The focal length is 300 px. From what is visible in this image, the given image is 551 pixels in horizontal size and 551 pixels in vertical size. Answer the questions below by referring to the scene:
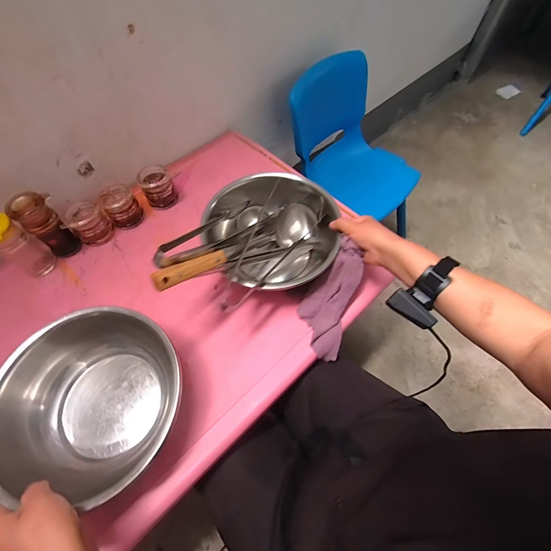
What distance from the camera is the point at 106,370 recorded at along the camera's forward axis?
0.506 metres

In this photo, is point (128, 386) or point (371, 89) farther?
point (371, 89)

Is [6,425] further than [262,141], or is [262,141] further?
[262,141]

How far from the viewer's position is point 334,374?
549 mm

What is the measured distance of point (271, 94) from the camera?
867mm

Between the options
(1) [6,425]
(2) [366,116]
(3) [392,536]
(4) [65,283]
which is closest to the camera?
(3) [392,536]

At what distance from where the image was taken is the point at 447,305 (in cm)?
41.2

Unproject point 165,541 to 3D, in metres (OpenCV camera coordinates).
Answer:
(-0.288, 0.693, 0.781)

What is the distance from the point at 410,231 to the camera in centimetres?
129.3

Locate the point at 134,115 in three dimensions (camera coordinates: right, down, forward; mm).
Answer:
(-288, -326, 612)

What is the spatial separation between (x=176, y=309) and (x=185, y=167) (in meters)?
0.389

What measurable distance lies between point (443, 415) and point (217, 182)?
96.0 centimetres

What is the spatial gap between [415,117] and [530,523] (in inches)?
68.31

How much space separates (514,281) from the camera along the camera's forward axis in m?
1.138

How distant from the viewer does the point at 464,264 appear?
1195mm

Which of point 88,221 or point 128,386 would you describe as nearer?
point 128,386

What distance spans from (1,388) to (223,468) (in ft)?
1.119

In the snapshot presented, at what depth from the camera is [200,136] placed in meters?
0.772

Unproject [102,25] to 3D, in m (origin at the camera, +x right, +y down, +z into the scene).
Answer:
(-0.282, -0.409, 0.490)

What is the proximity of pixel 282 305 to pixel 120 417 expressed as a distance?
1.048 ft

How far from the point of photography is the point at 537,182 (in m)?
1.306

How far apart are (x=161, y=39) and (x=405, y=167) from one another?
2.443ft

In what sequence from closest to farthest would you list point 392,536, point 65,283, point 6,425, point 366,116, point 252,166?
1. point 392,536
2. point 6,425
3. point 65,283
4. point 252,166
5. point 366,116
